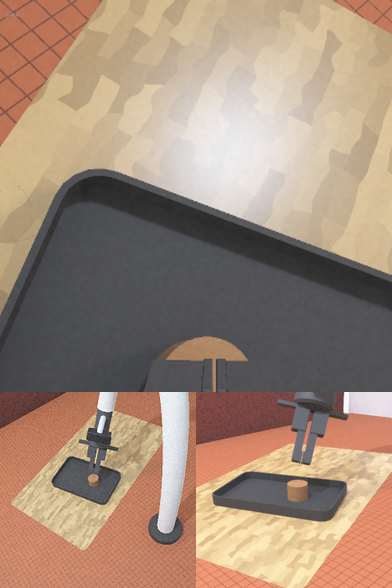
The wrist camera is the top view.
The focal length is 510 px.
Q: In this picture, how far from the camera is the spot at pixel (192, 248), in cm? Use a full sentence.
A: From where the picture was taken, the spot at pixel (192, 248) is about 20.6 centimeters away.
Q: the depth at the spot at pixel (361, 283), in cm? Use a full sentence.
A: Measured from the camera, the spot at pixel (361, 283) is 21.6 centimeters away.
Q: what is distance of the tray @ (248, 291) to the camera
Answer in cm. Use a full sentence.
A: Measured from the camera, the tray @ (248, 291) is 20.5 centimeters away.
Q: depth of the spot at pixel (228, 102)
Answer in cm. Use a full sentence.
A: The camera is separated from the spot at pixel (228, 102) by 23.5 centimeters.
Q: Depth of the spot at pixel (246, 148) from the viewer, in cm? Use a full sentence.
A: From the viewpoint of this photo, the spot at pixel (246, 148) is 22.9 centimeters away.
Q: Calculate the distance from the tray @ (248, 291) to the spot at pixel (380, 308). Answer in cm. Use a full sentence.
A: Going straight from the tray @ (248, 291) to the spot at pixel (380, 308) covers 5.9 centimeters.
